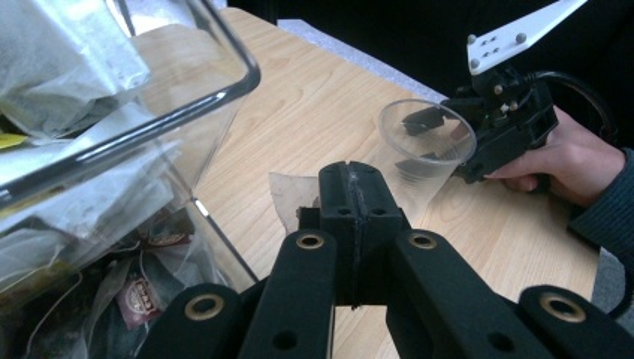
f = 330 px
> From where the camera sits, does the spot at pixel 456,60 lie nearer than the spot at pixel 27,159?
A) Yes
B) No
B) No
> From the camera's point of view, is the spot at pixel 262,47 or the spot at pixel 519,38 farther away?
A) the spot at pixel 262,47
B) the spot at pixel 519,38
A) the spot at pixel 262,47
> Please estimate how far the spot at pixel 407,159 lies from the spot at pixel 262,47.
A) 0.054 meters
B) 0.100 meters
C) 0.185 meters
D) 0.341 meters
D) 0.341 meters
